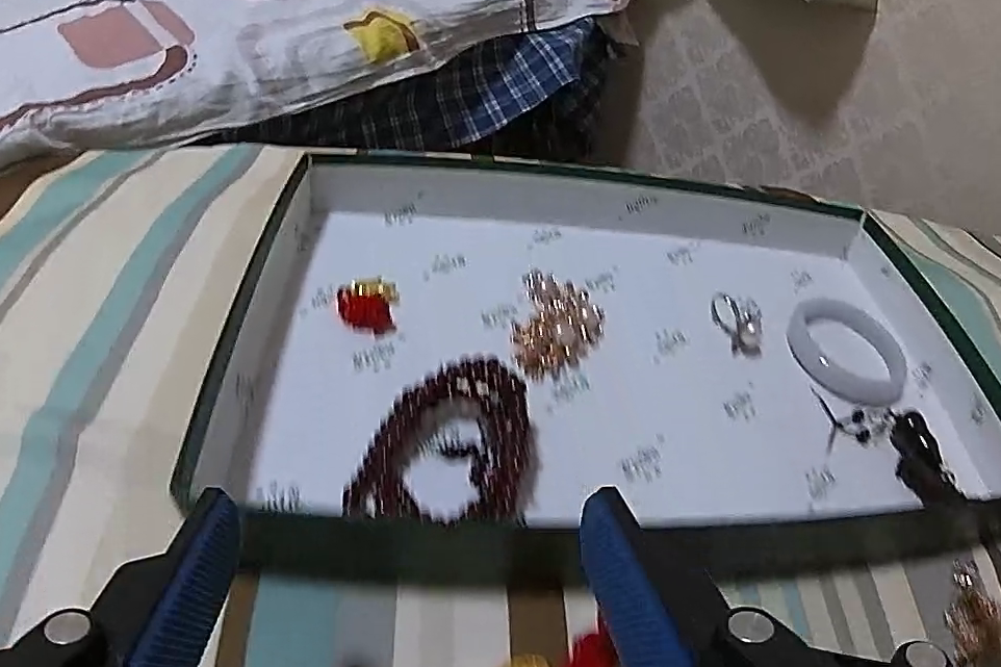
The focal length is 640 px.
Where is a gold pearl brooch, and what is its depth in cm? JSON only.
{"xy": [559, 330], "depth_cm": 26.0}
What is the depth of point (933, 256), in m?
0.374
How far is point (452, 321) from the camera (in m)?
0.269
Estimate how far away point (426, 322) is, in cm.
26.8
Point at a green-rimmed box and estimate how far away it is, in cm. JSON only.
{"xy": [226, 398], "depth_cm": 20.1}
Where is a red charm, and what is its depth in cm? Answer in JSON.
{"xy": [368, 304], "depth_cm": 26.0}
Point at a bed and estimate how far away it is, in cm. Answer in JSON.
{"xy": [49, 65], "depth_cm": 48.6}
